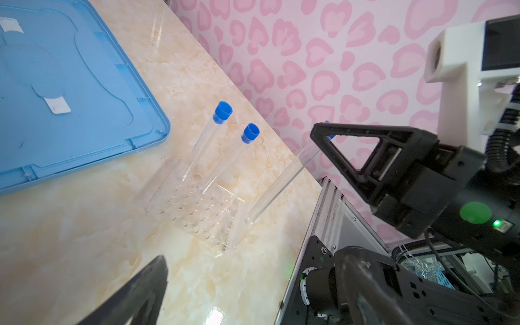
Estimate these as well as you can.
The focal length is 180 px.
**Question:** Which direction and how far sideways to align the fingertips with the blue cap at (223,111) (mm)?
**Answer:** left 29 millimetres

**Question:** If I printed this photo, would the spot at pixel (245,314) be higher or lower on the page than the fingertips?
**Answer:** lower

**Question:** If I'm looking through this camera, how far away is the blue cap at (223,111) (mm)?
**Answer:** 187 millimetres

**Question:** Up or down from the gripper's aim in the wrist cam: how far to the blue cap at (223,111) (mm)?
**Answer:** up 47 millimetres

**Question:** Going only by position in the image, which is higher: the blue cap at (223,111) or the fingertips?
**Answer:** the blue cap at (223,111)

